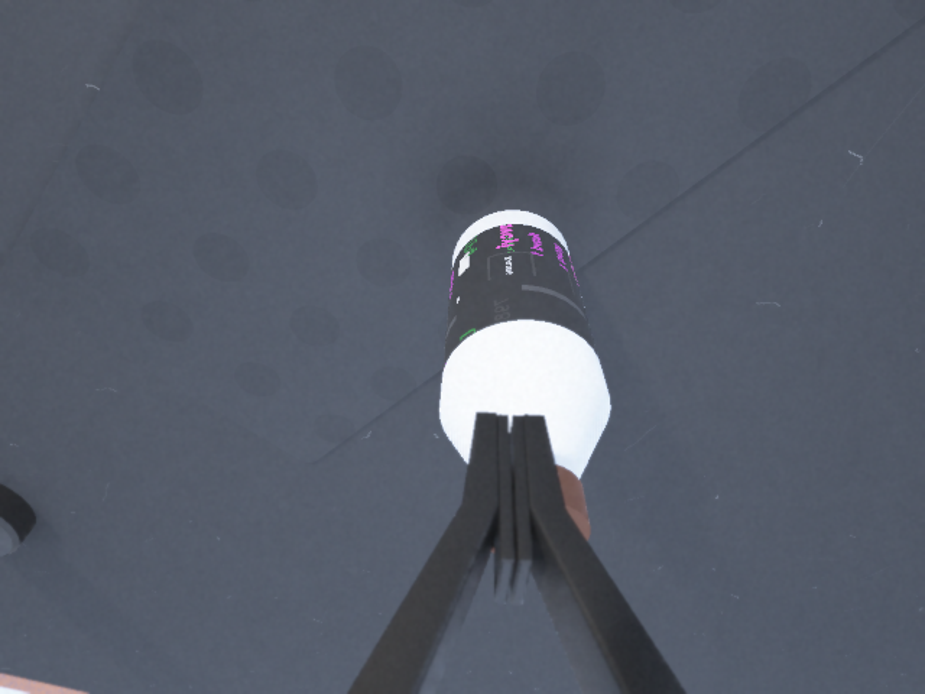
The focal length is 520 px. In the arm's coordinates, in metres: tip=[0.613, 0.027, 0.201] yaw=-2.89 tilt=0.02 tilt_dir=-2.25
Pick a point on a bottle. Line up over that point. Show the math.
Bottle: at (523, 344)
Where the gripper would land: (494, 188)
Offset right in the image ≈ 0.009 m
Offset up in the image ≈ -0.010 m
Image right, in the arm's axes = (cos(yaw), sin(yaw)) = (cos(-2.89), sin(-2.89)) = (-0.969, -0.249)
Image up, in the arm's axes = (-sin(yaw), cos(yaw)) = (0.249, -0.969)
Move = offset right · image right + offset up · image up = 0.009 · (-0.969, -0.249) + (-0.010) · (0.249, -0.969) = (-0.011, 0.007) m
New position = tip + move = (0.613, 0.027) + (-0.011, 0.007) = (0.602, 0.034) m
Length of the move = √((-0.011)² + 0.007²) = 0.013 m
Lined up already (within 0.02 m)? 0.013 < 0.02, so yes
